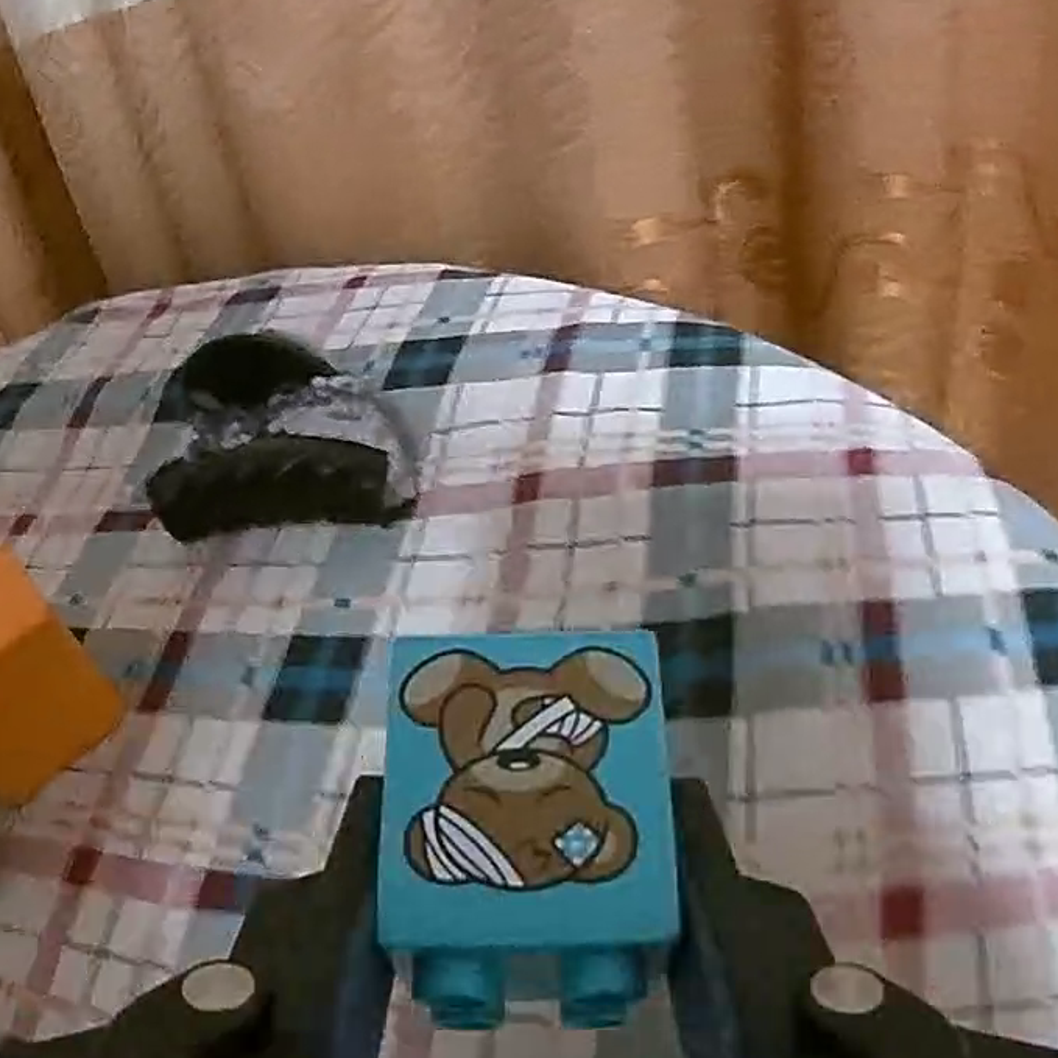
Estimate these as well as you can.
width of the teal toy brick @ column 524, row 789 in scene (millimetres): 31
which farther the plaid cloth @ column 931, row 719 or the teal toy brick @ column 524, row 789: plaid cloth
